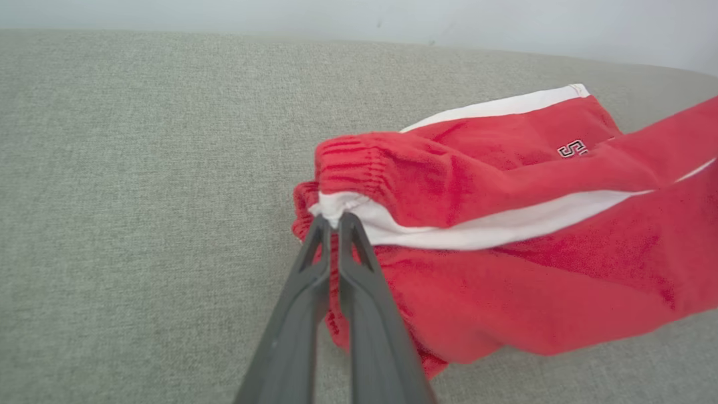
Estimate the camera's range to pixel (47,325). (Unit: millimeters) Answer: 118 mm from the camera.
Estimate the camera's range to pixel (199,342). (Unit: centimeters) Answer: About 12.9 cm.
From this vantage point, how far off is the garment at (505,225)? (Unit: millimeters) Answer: Its depth is about 120 mm.
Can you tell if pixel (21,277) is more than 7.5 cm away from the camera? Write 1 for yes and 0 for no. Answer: 1
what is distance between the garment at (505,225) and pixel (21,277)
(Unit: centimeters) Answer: I get 19.4 cm.
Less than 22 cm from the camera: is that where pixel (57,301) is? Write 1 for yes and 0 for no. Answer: 1
